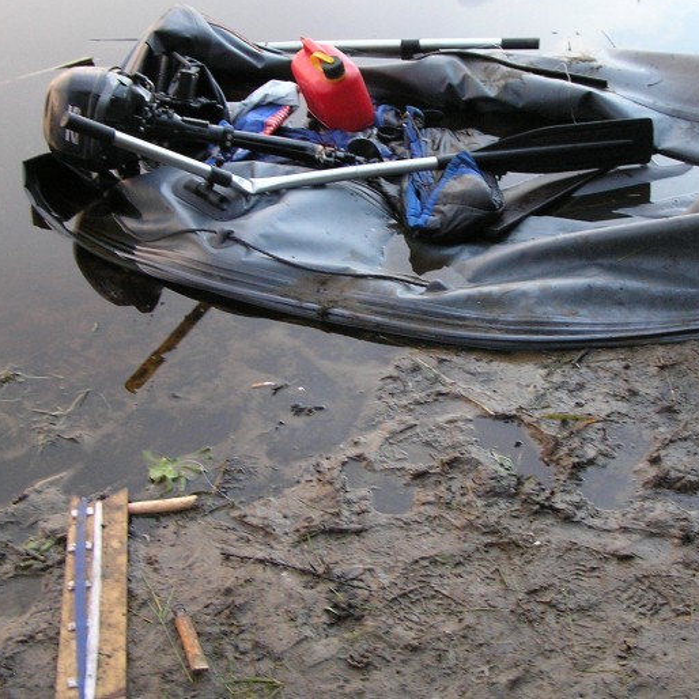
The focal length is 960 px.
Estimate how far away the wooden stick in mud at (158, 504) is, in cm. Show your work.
Endpoints: (127, 510), (197, 502)
Real span ≈ 20.4 cm
Span in the image = sqrt((197 - 127)^2 + (510 - 502)^2) = 70 px
Depth = focal length * real span / span in the image = 960 * 20.4 / 70 = 279.8 cm
